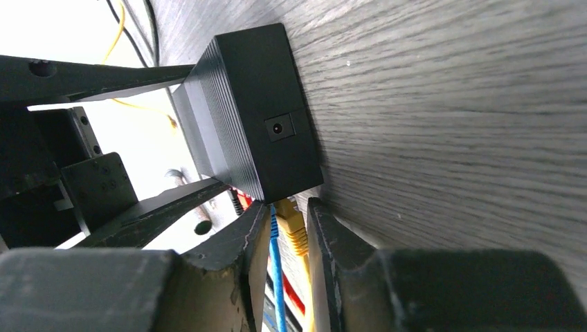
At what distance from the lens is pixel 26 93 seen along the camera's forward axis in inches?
5.12

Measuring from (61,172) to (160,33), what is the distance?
20.2 centimetres

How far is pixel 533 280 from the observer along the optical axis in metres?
0.03

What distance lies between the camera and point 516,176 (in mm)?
63

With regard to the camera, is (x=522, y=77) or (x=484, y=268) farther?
(x=522, y=77)

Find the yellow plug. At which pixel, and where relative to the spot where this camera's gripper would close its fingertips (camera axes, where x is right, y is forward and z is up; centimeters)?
(296, 232), offset (0.4, 0.0, -1.6)

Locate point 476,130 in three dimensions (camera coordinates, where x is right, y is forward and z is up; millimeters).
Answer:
(41, 67, 8)

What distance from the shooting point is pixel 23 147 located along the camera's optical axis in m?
0.14

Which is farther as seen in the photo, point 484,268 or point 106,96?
point 106,96

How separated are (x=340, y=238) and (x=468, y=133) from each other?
46mm

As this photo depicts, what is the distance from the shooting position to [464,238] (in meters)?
0.08

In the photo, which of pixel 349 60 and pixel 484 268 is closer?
pixel 484 268

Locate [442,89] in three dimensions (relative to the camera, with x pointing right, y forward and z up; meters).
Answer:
(0.035, 0.070, 0.018)

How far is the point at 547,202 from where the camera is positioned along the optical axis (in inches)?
2.37

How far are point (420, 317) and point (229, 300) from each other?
0.05 meters

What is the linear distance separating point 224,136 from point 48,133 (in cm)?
12.2

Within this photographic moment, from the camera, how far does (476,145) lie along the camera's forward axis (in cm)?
6.8

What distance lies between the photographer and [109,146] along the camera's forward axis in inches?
28.31
